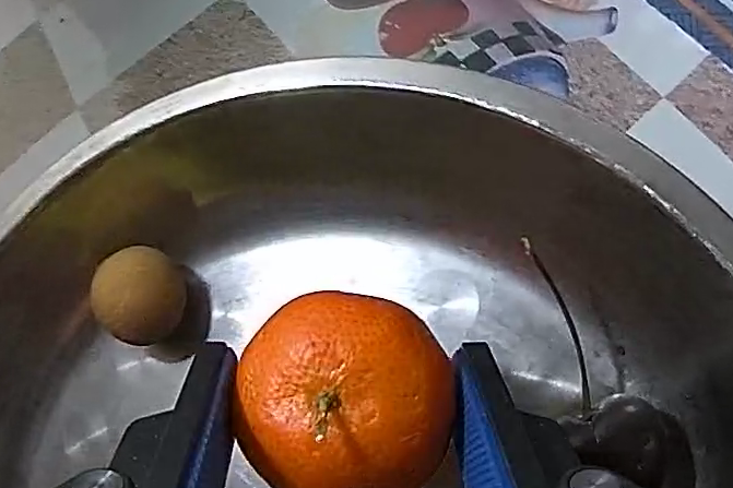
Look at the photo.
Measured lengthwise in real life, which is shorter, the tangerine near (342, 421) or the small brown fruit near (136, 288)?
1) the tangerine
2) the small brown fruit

2)

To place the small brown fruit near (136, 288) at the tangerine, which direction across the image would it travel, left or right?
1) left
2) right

2)

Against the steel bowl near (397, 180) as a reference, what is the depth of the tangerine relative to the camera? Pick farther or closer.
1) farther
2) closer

2)

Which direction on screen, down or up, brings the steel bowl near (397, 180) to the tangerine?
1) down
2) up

1)

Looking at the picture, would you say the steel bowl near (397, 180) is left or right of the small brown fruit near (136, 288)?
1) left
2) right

2)

